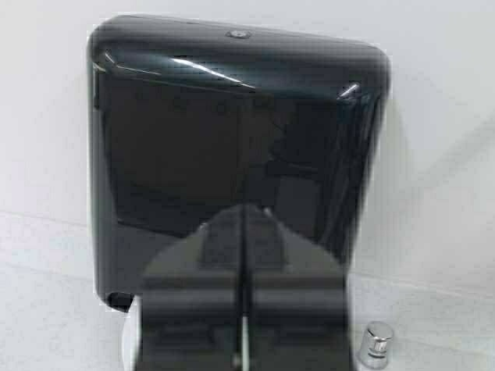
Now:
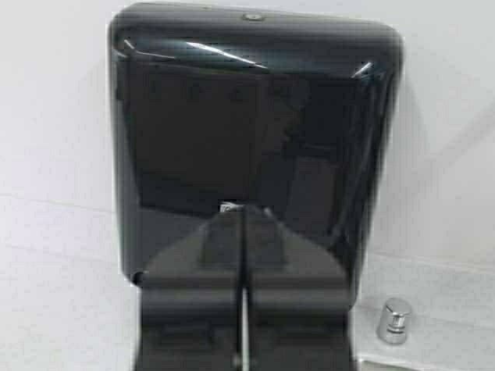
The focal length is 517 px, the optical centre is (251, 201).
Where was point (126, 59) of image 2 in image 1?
[106, 73]
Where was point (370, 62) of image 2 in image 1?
[357, 81]
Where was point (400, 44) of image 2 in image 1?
[386, 63]
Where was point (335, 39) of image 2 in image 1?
[322, 57]
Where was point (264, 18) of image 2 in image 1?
[249, 36]
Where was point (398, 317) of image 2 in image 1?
[380, 341]
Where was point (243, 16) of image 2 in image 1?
[229, 33]
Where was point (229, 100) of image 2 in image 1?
[212, 116]
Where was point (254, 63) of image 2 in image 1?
[241, 82]
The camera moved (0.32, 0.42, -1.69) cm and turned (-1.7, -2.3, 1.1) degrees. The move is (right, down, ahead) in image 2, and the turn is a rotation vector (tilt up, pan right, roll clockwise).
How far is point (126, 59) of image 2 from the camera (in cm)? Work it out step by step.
Match in image 1: (106, 73)
Lens distortion: small
Without the rotation = (106, 73) rotated by (1.7, 2.3, -1.1) degrees = (125, 61)
Disparity in y = 61 - 59 = 2 px, too small to triangulate
Depth by eye: about 50.6 cm
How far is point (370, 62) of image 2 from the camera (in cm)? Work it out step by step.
Match in image 1: (357, 81)
Lens distortion: small
Without the rotation = (357, 81) rotated by (1.7, 2.3, -1.1) degrees = (377, 61)
Disparity in x = 377 - 370 = 7 px, too small to triangulate
Depth by eye: about 48.4 cm
